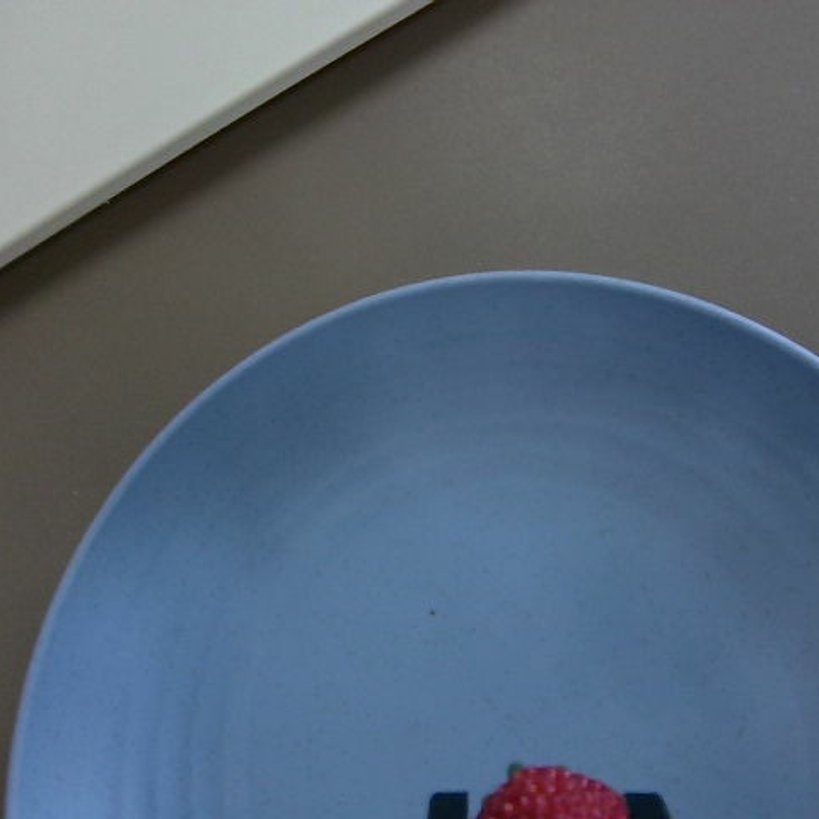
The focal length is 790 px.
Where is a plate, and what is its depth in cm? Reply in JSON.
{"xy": [529, 511], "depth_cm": 20.1}
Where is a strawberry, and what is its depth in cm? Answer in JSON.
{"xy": [553, 795], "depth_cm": 13.9}
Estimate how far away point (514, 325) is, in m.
0.194
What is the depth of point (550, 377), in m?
0.199
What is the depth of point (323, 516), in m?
0.206
